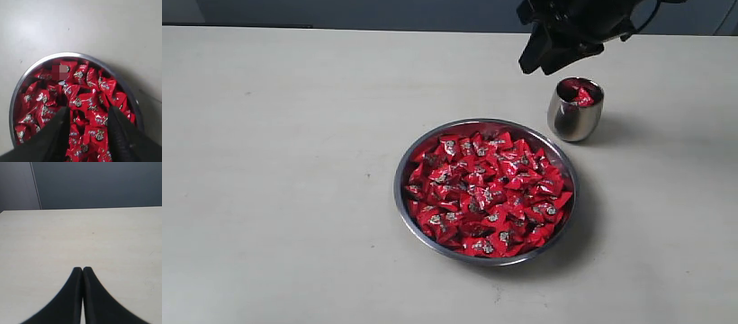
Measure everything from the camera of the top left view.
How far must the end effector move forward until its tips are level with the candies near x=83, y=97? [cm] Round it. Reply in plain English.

Measured along the approach axis, the fingertips are short of the candies near x=83, y=97 by 13 cm.

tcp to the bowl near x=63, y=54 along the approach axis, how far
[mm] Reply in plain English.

Measured along the approach axis, the fingertips are short of the bowl near x=63, y=54 by 154 mm.

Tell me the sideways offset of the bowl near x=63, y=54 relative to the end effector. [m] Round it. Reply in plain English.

To be in line with the bowl near x=63, y=54, the fingertips should slide 0.04 m left.

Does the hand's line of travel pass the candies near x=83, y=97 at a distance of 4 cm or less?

No.

